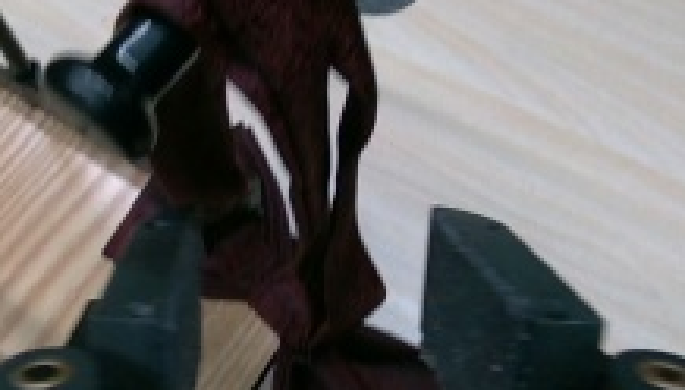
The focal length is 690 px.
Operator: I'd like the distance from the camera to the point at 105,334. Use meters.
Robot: Approximately 0.068 meters.
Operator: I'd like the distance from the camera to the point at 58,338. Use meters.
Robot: Approximately 0.235 meters.
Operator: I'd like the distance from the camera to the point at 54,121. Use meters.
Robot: Approximately 0.275 meters.
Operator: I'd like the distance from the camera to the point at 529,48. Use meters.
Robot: Approximately 0.321 meters.
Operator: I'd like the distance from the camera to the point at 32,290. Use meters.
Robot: Approximately 0.243 meters.
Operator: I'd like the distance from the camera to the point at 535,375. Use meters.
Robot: Approximately 0.076 meters.
